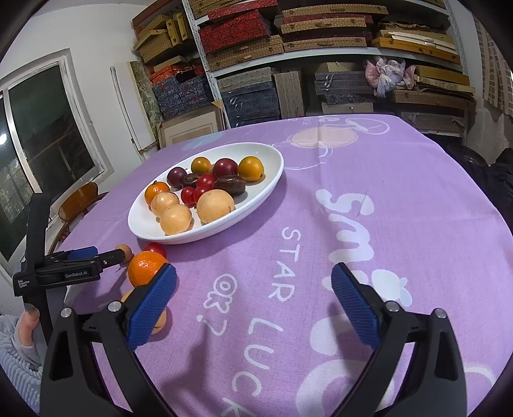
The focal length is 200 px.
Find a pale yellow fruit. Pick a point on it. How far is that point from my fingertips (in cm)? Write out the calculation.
Where the fingertips would meet: pixel (255, 265), depth ≈ 12.9 cm
Pale yellow fruit: pixel (214, 204), depth ≈ 22.4 cm
Forward = object depth − fingertip depth = 22.4 − 12.9 = 9.5 cm
Right of the fingertips ≈ -4.6 cm
Down from the fingertips ≈ -4.4 cm
Straight-line distance = √(forward² + right² + down²) = √(9.5² + (-4.6)² + (-4.4)²) = 11.4 cm
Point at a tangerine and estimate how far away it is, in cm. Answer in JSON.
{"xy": [147, 262], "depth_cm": 16.2}
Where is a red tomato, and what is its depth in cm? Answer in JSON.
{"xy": [188, 193], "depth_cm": 27.7}
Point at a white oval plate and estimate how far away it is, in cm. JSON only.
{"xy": [143, 223], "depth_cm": 26.9}
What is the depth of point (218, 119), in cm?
127.6
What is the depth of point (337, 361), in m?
0.098
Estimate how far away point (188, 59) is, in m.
1.420
